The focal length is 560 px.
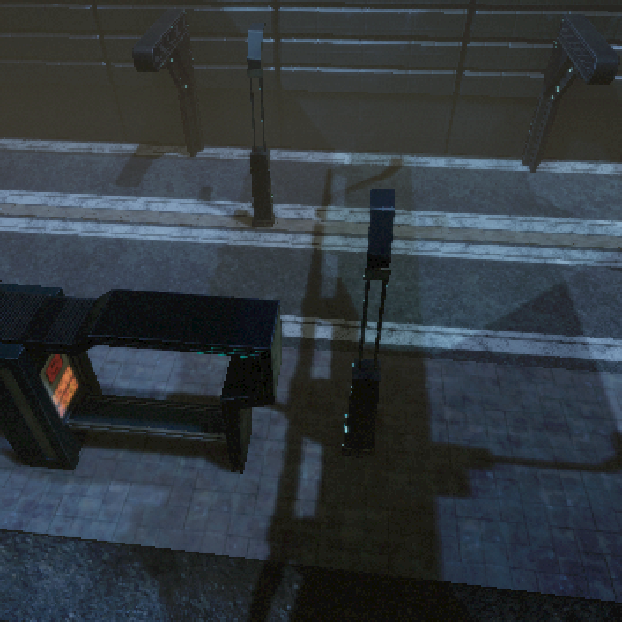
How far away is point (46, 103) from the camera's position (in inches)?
796

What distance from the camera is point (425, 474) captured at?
11.4m

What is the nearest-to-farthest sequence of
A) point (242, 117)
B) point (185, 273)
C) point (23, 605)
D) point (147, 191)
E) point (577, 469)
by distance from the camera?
1. point (23, 605)
2. point (577, 469)
3. point (185, 273)
4. point (147, 191)
5. point (242, 117)

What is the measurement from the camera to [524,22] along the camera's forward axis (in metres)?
16.9

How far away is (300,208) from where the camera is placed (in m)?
18.0

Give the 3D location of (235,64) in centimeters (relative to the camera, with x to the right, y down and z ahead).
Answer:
(-261, -843, 1864)

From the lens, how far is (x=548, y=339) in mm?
14047

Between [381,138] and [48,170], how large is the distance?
39.6 feet

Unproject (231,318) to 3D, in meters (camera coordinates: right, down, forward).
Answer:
(-1.31, 0.09, 9.15)

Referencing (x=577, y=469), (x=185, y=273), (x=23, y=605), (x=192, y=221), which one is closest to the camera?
(x=23, y=605)

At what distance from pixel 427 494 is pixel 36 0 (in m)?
18.8

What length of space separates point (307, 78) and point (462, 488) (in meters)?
13.8

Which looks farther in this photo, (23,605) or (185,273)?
(185,273)

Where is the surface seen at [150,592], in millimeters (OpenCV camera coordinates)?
(-2952, 5112, 10478)

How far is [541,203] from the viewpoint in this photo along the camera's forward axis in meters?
18.2

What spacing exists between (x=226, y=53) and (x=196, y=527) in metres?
14.7

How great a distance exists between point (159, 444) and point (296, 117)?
12897mm

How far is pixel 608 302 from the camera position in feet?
49.2

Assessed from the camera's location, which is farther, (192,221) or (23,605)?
(192,221)

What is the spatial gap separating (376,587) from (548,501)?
3.69 meters

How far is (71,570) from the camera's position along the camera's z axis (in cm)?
1059

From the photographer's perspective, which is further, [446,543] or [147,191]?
[147,191]

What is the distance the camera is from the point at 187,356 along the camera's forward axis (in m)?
13.5
